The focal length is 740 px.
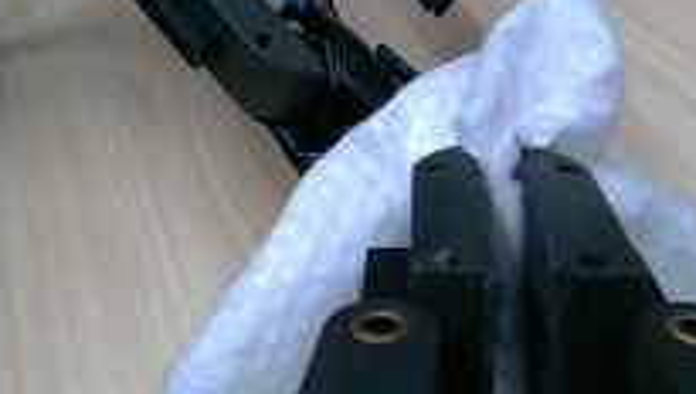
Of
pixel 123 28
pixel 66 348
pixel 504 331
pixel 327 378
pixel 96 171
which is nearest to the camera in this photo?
pixel 327 378

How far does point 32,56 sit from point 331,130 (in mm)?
200

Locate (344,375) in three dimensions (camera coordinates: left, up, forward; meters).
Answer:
(0.000, -0.015, 0.063)

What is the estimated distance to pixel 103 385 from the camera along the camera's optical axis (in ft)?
0.67

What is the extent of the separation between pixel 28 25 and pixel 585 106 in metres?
0.28

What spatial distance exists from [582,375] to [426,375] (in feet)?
0.07

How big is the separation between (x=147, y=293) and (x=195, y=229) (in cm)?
2.3

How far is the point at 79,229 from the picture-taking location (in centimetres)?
24.1

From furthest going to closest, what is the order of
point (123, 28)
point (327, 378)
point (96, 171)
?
1. point (123, 28)
2. point (96, 171)
3. point (327, 378)

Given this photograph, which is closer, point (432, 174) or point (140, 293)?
point (432, 174)

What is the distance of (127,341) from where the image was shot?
209 millimetres

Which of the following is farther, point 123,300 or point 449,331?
point 123,300

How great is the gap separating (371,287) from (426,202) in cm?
1.2

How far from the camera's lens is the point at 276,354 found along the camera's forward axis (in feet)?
0.29

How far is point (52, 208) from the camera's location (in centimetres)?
25.0

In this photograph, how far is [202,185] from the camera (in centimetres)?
23.9

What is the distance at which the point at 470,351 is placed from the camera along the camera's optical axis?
7.5cm

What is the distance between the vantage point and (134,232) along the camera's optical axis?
233mm

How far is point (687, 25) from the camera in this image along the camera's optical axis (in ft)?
0.74

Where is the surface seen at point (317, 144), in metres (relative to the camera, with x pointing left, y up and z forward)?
(0.006, 0.011, 0.158)

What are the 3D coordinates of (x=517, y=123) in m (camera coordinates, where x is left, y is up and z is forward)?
(-0.026, 0.011, 0.110)

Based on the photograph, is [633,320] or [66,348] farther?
[66,348]
